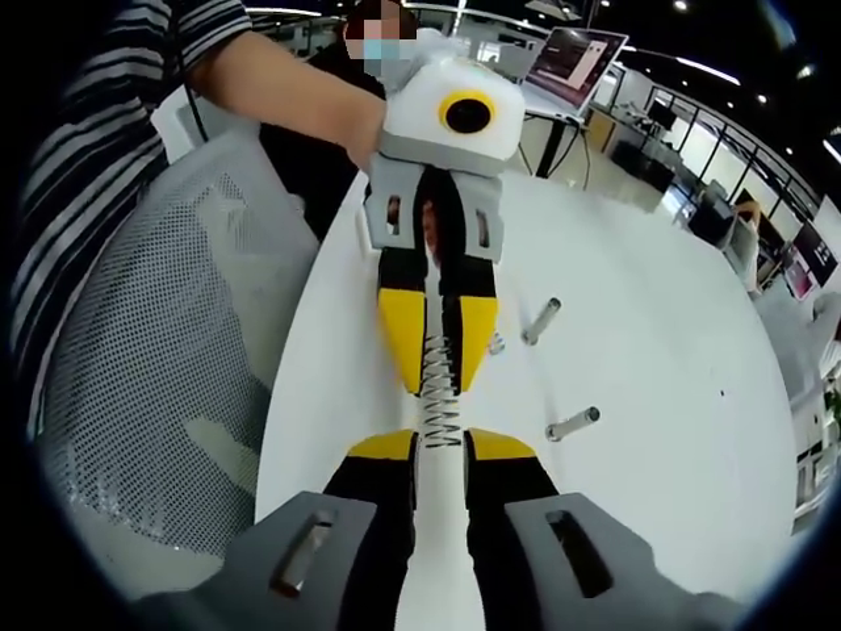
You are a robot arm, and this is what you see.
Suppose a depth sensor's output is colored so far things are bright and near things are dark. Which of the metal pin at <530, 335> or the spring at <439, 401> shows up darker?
The spring.
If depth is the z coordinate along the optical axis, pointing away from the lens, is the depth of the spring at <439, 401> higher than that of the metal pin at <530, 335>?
No.
